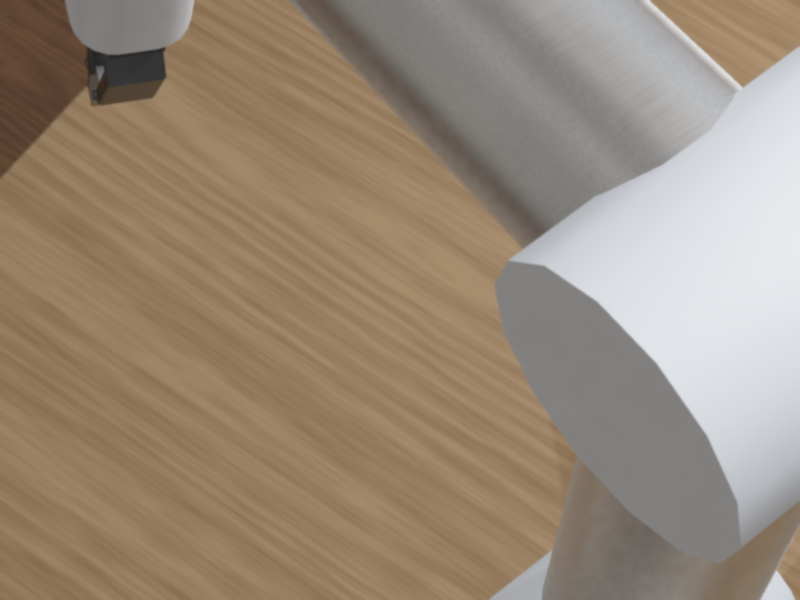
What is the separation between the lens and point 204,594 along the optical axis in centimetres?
118.3

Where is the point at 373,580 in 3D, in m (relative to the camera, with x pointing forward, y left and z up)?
(1.185, 0.013, -0.137)

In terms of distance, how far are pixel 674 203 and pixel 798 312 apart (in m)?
0.043

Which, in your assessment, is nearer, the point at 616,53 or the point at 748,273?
the point at 748,273

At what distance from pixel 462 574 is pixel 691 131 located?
56.6 cm

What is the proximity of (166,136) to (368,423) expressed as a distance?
0.663 ft

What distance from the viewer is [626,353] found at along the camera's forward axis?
61.4cm

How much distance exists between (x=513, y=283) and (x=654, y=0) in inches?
28.10

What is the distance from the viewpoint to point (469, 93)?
68.4 cm

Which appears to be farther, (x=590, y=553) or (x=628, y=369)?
(x=590, y=553)

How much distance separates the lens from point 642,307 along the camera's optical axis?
60.8cm

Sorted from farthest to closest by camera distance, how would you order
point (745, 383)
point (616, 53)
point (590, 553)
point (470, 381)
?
1. point (470, 381)
2. point (590, 553)
3. point (616, 53)
4. point (745, 383)

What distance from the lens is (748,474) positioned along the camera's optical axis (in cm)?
61.2

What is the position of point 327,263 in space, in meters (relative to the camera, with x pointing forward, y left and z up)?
(1.266, 0.038, 0.019)

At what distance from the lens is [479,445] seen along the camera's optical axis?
1.217 metres

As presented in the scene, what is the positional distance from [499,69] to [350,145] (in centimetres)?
62.4

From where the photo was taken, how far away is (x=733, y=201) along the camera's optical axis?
0.621 metres

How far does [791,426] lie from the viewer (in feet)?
2.018

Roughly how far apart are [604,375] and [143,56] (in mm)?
410

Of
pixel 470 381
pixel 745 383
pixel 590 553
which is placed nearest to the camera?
pixel 745 383

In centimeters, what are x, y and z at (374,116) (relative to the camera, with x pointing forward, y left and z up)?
(130.7, 1.4, 9.9)

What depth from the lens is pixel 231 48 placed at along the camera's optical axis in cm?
132.9
